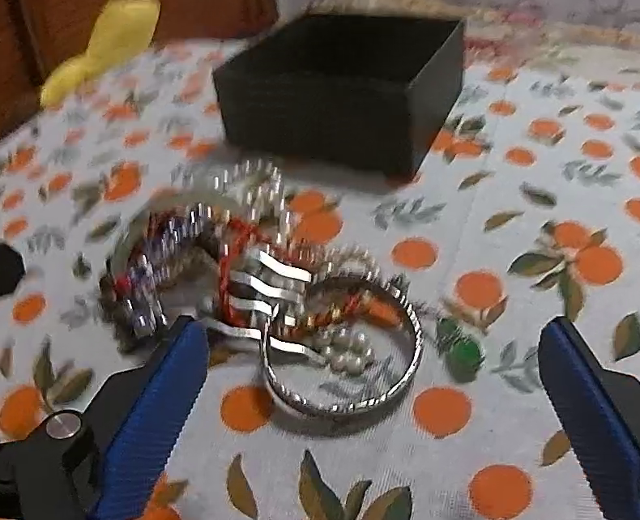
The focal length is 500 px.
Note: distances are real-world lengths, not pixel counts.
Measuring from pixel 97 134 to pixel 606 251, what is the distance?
0.376m

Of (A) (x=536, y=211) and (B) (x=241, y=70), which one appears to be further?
(B) (x=241, y=70)

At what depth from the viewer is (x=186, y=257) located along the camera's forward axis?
0.697 ft

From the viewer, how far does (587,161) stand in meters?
0.265

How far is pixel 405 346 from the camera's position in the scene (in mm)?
197

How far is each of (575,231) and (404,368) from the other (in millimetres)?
115

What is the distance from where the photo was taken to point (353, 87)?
24.6 cm

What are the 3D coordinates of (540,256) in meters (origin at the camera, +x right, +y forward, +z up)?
(0.103, 0.218, 0.000)

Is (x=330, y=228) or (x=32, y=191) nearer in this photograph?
(x=330, y=228)

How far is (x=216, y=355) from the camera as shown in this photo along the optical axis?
0.205 m

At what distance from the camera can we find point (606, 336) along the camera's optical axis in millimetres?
180

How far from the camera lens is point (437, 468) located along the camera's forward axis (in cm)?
15.7

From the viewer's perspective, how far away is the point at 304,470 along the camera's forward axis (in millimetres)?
164

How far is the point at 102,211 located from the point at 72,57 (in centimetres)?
76.0

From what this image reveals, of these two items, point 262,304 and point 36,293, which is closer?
point 262,304

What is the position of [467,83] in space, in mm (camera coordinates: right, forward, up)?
(113, 357, 136)

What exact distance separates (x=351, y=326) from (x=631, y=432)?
0.464 feet

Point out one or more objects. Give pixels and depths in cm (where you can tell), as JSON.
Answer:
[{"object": "silver bangle", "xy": [344, 370]}, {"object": "small green bead", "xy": [462, 355], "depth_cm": 18.8}]
